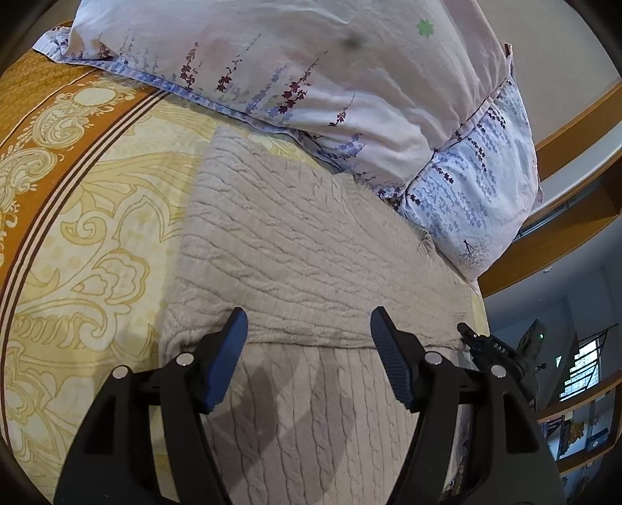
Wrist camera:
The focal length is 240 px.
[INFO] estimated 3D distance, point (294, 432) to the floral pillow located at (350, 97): 282 millimeters
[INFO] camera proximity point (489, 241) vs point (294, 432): Point (294, 432)
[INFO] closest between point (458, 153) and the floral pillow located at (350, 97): The floral pillow located at (350, 97)
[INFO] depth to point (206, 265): 117 millimeters
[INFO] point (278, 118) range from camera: 208 millimeters
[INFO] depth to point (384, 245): 272 millimeters
